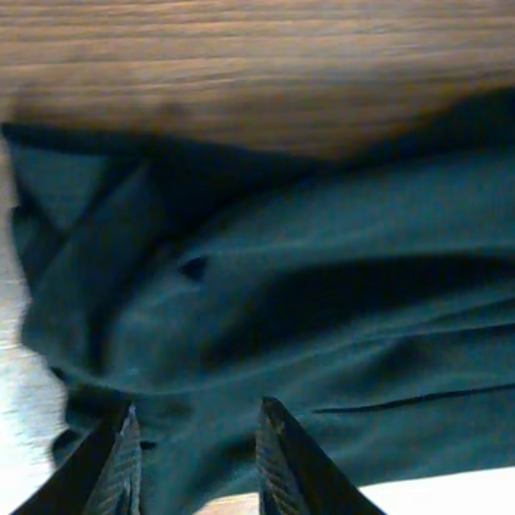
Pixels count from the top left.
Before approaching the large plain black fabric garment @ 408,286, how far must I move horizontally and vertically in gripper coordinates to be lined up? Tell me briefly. Move 8.9 cm right and 2.6 cm down.
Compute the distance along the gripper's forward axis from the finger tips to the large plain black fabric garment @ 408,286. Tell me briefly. That'd be 10.2 cm.
